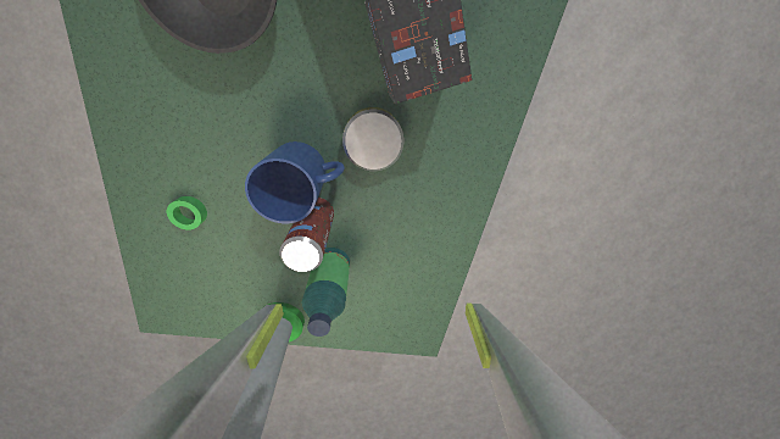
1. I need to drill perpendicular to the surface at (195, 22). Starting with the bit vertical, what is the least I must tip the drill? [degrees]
roughly 41 degrees
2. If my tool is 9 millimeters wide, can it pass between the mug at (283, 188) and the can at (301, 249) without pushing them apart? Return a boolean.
false
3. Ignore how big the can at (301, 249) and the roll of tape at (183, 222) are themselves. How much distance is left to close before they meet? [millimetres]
roughly 150 millimeters
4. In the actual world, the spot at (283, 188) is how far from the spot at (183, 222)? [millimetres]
roughly 168 millimeters
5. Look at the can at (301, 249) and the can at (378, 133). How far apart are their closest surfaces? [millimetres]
roughly 81 millimeters
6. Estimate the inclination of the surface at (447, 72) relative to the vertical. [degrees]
roughly 90 degrees
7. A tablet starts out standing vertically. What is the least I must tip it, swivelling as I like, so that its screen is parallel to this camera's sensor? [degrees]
roughly 63 degrees
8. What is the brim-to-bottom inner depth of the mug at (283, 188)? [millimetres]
roughly 96 millimeters
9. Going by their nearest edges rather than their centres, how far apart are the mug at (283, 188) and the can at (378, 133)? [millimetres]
roughly 12 millimeters
